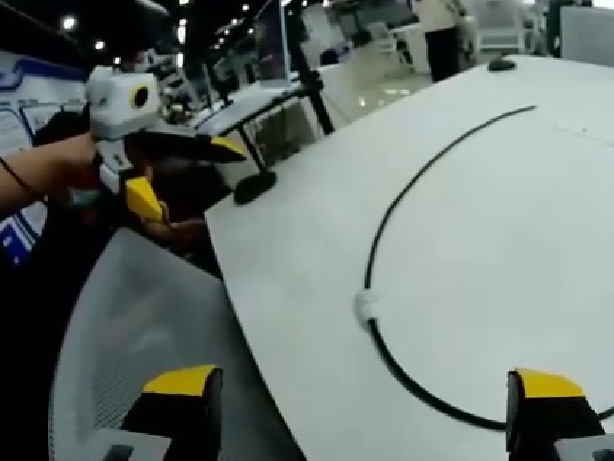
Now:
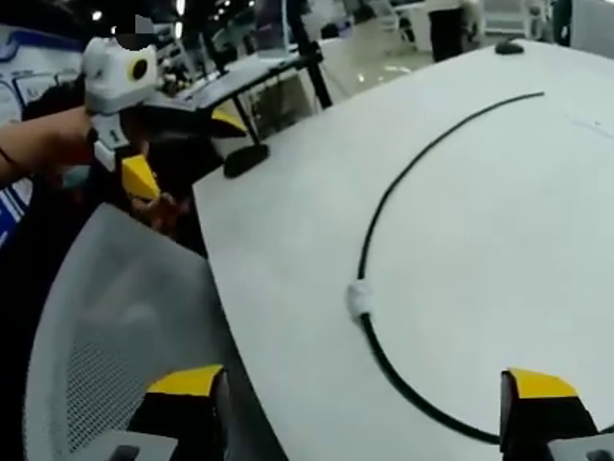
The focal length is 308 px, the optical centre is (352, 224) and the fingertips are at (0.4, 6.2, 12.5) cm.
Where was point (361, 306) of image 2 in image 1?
[368, 313]
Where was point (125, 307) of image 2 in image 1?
[148, 323]
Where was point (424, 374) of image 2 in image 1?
[430, 372]
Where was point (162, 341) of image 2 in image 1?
[183, 354]
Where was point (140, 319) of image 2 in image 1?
[162, 334]
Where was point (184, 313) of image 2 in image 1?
[203, 329]
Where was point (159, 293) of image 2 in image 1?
[179, 310]
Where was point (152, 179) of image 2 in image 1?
[154, 199]
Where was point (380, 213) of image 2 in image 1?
[384, 227]
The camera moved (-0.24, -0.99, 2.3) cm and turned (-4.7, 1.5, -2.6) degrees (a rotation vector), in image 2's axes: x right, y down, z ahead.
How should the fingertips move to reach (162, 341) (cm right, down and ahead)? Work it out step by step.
Same point in image 1: (183, 354)
Lens distortion: large, but it mostly cancels out here
Corrected for the turn = (183, 354) rotated by (4.7, -1.5, 2.6) degrees = (172, 319)
Parallax in y = 319 - 341 = -22 px
Pixels from centre = 319 - 224 = 95 px
Depth = (focal length * move down - pixels from centre * move ahead) / parallax = (308 * (-0.99) - 95 * 2.3) / (-22) = (-304.92 - 218.5) / (-22) = -523.42 / (-22) = 23.8 cm
Right of the camera ~ -18.2 cm
Down from the camera ~ 11.1 cm
From the fingertips = (right, down, depth) - fingertips = (-18.2, 11.1, 23.8) - (0.4, 6.2, 12.5) = (-18.6, 4.9, 11.3) cm
Between the fingers? no
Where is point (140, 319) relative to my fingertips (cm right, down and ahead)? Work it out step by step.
Same point in image 1: (162, 334)
Lens distortion: large, but it mostly cancels out here
Corrected for the turn = (162, 334) rotated by (4.7, -1.5, 2.6) degrees = (151, 299)
Parallax in y = 299 - 319 = -20 px
Pixels from centre = 299 - 224 = 75 px
Depth = (focal length * move down - pixels from centre * move ahead) / parallax = (308 * (-0.99) - 75 * 2.3) / (-20) = (-304.92 - 172.5) / (-20) = -477.42 / (-20) = 23.9 cm
Right of the camera ~ -20.8 cm
Down from the camera ~ 9.3 cm
From the fingertips = (right, down, depth) - fingertips = (-20.8, 9.3, 23.9) - (0.4, 6.2, 12.5) = (-21.2, 3.1, 11.4) cm
Between the fingers? no
